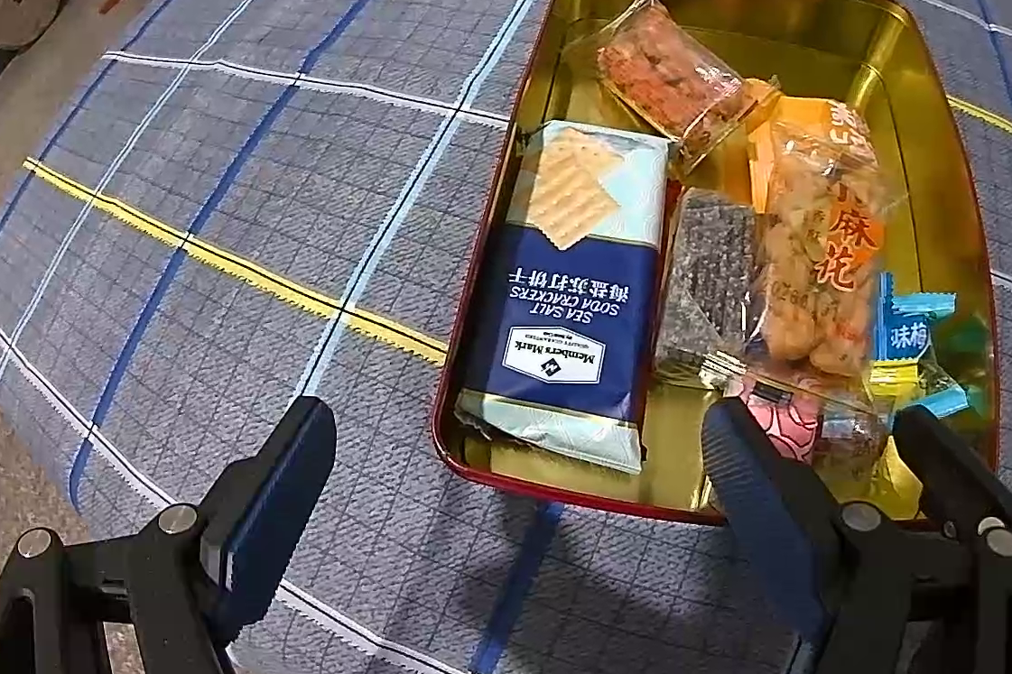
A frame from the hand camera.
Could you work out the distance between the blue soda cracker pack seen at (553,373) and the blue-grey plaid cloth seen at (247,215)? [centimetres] 17.3 cm
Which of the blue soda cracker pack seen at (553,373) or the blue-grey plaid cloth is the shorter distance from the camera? The blue soda cracker pack
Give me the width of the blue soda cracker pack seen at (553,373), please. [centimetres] 5.7 cm
